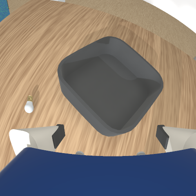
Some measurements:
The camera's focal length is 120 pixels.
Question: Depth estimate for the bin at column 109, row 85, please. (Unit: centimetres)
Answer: 32.0 cm

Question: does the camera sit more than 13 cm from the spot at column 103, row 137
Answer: yes

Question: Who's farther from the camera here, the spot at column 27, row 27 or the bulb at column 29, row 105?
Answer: the spot at column 27, row 27

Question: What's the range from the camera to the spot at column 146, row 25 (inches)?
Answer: 87.6 in

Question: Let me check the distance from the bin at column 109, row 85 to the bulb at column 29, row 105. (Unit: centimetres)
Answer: 20.9 cm

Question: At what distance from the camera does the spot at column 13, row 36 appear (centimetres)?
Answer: 33.3 cm

